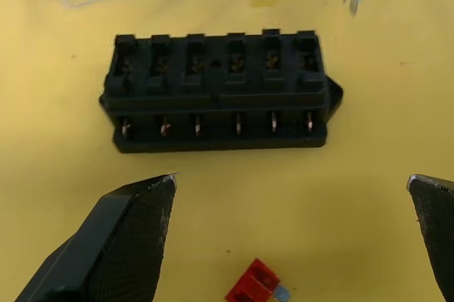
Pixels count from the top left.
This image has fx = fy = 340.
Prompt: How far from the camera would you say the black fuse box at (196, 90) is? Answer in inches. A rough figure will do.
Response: 6

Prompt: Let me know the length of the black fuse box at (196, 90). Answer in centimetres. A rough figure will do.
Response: 11

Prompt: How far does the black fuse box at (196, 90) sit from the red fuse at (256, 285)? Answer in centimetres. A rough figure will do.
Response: 8

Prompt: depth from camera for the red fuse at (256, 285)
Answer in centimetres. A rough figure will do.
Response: 13

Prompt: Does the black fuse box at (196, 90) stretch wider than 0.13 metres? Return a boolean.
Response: false

